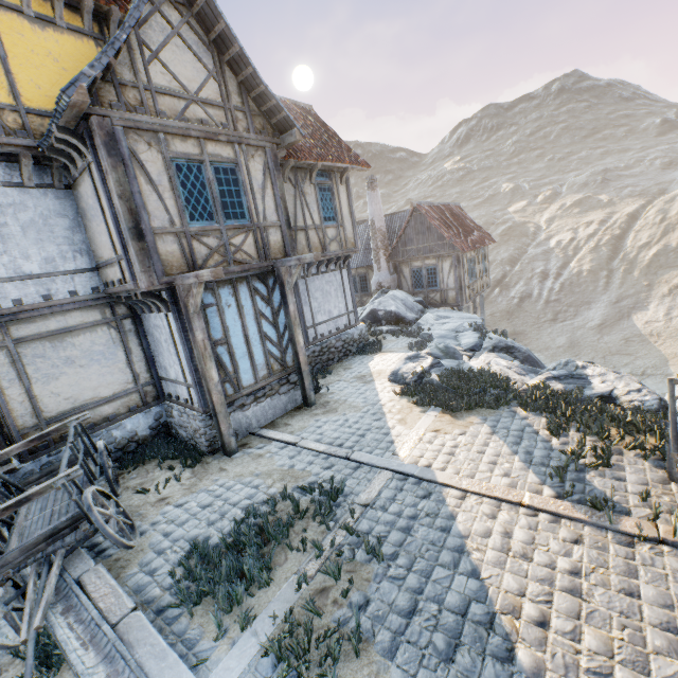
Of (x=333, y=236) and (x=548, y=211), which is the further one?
(x=548, y=211)

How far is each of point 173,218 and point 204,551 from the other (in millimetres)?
6074

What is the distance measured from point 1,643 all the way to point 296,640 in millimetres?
4102

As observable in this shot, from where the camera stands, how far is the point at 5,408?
667 cm

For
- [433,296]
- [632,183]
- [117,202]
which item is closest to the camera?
[117,202]

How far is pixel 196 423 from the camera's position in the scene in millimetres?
7789

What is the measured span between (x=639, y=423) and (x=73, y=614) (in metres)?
9.10

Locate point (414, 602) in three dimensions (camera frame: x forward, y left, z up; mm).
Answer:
(3898, -871, -3027)

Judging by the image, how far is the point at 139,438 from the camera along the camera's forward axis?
27.8ft

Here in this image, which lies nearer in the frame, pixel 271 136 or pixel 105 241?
pixel 105 241

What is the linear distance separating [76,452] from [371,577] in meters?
5.13

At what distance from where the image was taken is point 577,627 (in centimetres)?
339

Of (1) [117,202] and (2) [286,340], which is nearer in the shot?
(1) [117,202]

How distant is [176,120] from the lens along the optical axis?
6.91 m

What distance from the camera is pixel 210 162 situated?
748cm

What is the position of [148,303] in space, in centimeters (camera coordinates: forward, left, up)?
(760, 426, 80)

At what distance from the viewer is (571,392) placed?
734 cm

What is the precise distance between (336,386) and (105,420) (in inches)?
241

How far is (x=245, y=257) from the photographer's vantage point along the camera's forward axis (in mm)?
8211

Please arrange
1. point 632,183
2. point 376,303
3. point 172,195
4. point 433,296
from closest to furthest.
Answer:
point 172,195, point 376,303, point 433,296, point 632,183

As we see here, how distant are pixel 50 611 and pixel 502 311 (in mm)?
43127

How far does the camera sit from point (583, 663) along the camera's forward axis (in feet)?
10.2

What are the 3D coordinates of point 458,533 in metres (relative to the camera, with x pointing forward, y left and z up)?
(4.70, -1.65, -2.69)
